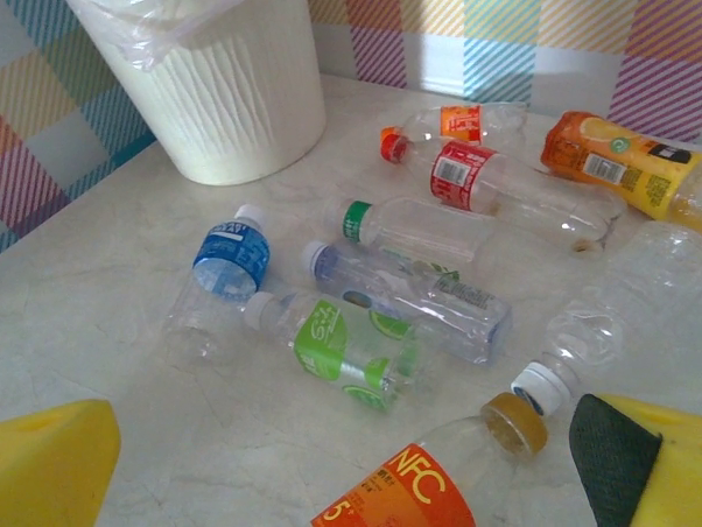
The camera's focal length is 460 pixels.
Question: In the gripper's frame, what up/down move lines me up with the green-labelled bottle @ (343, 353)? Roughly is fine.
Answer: In the gripper's own frame, the vertical correction needed to align with the green-labelled bottle @ (343, 353) is 13 cm down.

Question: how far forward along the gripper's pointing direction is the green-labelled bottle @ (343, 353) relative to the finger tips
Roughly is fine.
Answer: 18 cm more.

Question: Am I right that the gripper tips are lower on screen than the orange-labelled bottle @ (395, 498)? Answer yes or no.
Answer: No.

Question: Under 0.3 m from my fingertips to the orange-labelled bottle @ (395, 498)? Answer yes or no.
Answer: Yes

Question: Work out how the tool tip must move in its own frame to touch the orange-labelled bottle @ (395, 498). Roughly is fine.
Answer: Shift 3 cm right, 16 cm down and 9 cm forward.

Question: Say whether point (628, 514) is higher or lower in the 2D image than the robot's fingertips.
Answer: Point (628, 514) is lower in the 2D image.

